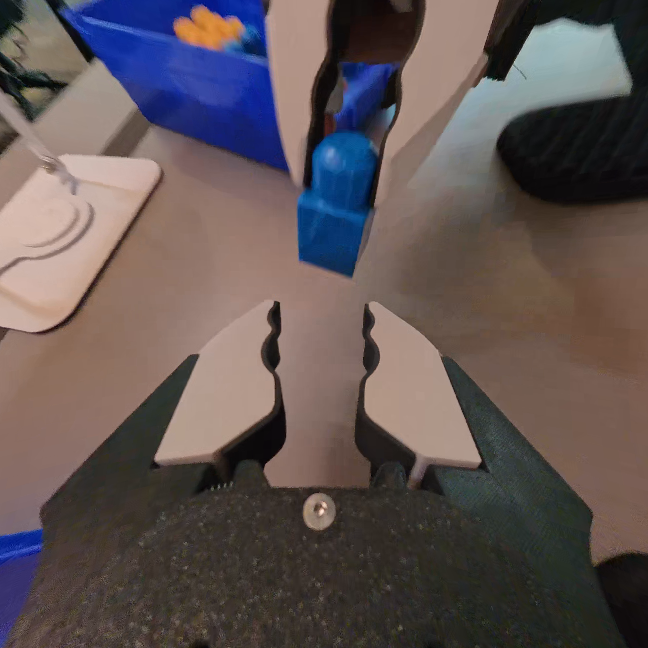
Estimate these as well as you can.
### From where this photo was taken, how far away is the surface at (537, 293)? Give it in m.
0.216 metres

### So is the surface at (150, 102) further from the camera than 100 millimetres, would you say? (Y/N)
Y

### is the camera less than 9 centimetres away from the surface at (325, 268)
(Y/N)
N

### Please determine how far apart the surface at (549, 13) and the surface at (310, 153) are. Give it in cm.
19.8 centimetres

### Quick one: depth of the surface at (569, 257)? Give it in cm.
22.7 centimetres

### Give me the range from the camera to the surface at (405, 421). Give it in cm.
7.0 centimetres

